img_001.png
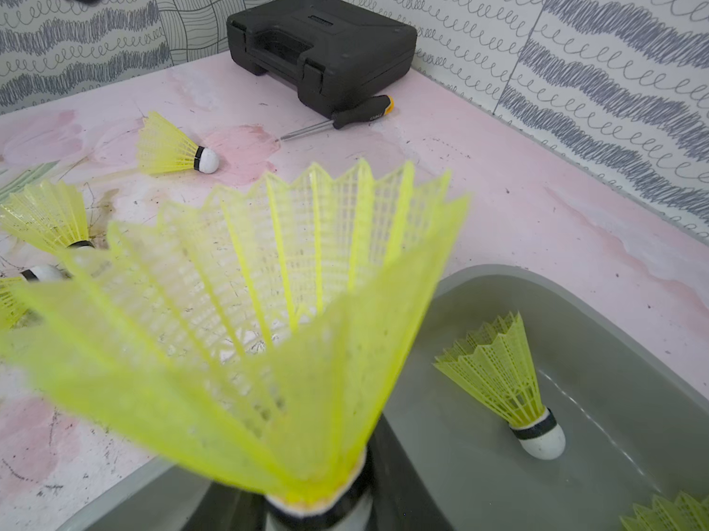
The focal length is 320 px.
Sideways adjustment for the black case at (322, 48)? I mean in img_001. right 0.5 inches
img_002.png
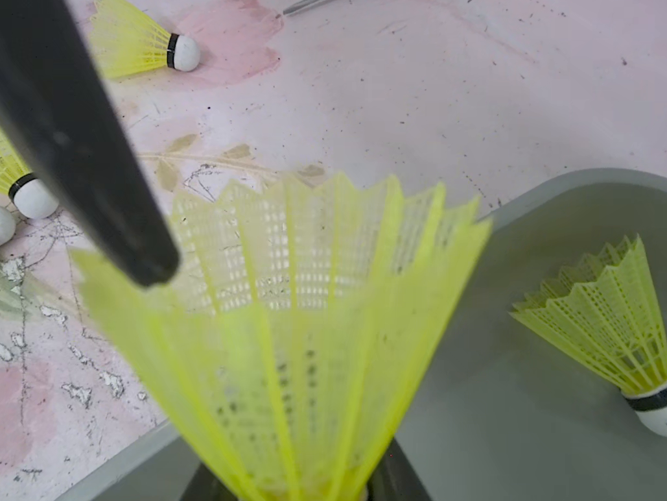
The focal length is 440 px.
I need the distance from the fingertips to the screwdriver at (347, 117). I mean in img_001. 14.9 inches
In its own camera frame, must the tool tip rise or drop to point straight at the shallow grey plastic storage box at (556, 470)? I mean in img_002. down
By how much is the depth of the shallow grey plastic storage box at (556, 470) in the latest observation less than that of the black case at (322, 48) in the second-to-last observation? 8.5 inches
